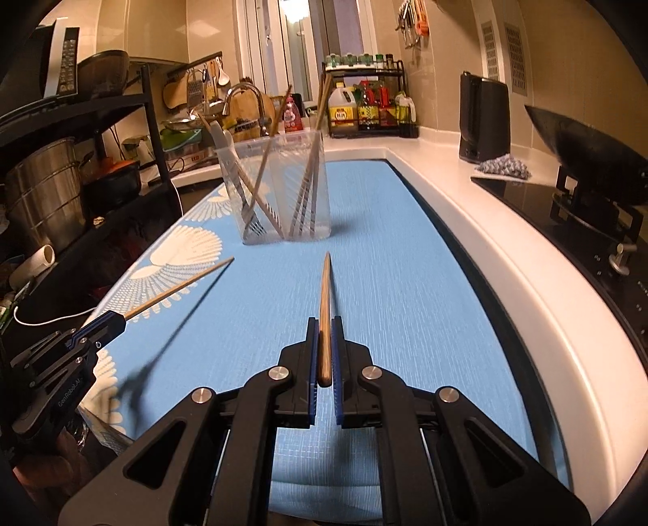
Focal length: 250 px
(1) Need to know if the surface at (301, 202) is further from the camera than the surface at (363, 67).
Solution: Nope.
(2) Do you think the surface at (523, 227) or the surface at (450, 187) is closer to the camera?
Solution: The surface at (523, 227).
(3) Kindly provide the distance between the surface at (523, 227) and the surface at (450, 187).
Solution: 152 millimetres.
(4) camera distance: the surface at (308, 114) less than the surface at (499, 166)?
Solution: Nope.
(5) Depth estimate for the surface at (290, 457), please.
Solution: 127 millimetres.
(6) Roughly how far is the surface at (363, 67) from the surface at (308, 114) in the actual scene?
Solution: 418 millimetres.
